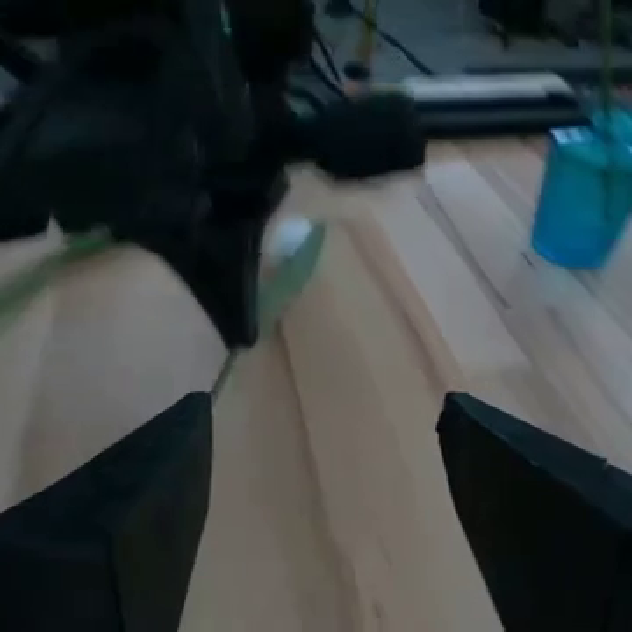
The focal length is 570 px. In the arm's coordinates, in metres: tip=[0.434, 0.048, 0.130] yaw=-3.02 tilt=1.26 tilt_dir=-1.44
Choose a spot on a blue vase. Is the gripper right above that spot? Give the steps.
Blue vase: at (603, 164)
Going straight down, the gripper lands: below the image
Gap right in the image ≈ 0.191 m
Gap up in the image ≈ 0.267 m
Image right, in the arm's axes = (cos(yaw), sin(yaw)) = (cos(-3.02), sin(-3.02)) = (-0.993, -0.121)
Image up, in the arm's axes = (-sin(yaw), cos(yaw)) = (0.121, -0.993)
Move = gap right × image right + gap up × image up = 0.191 × (-0.993, -0.121) + 0.267 × (0.121, -0.993) = (-0.157, -0.288) m
Target = tip + move = (0.434, 0.048) + (-0.157, -0.288) = (0.277, -0.240) m
Length of the move = √((-0.157)² + (-0.288)²) = 0.328 m
Lined up (within 0.02 m)? 0.328 ≥ 0.02, so no
